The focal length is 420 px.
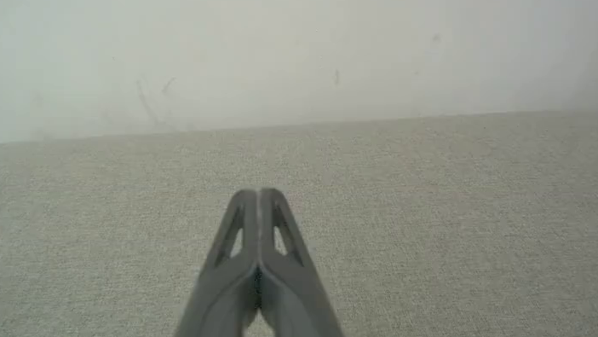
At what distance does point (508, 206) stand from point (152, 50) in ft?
1.463

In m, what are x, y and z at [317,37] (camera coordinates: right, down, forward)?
(0.023, -0.168, 0.540)

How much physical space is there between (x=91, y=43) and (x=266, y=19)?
0.747 feet

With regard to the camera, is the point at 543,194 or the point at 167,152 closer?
the point at 543,194

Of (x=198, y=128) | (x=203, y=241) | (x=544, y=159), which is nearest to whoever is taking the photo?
(x=203, y=241)

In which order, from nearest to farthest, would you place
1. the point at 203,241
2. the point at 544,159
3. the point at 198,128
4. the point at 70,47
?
1. the point at 203,241
2. the point at 544,159
3. the point at 70,47
4. the point at 198,128

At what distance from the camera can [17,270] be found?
0.276 m

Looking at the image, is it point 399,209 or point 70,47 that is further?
point 70,47

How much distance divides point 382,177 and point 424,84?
285mm

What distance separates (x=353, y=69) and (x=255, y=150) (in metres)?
0.233

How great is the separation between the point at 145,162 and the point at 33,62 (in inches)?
11.16

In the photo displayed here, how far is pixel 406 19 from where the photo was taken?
1.754 feet

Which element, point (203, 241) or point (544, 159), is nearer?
point (203, 241)

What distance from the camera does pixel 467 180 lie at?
13.78 inches

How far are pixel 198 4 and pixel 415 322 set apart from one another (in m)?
0.433

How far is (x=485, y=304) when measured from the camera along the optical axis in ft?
0.822

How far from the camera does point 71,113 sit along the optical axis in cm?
58.0

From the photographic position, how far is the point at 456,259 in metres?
0.277

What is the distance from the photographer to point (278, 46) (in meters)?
0.544

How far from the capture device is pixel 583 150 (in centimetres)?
39.0

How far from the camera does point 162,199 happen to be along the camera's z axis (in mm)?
339

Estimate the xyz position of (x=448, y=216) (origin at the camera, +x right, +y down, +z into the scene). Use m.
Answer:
(0.109, 0.035, 0.312)

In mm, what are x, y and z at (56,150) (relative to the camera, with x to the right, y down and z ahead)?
(-252, -19, 420)
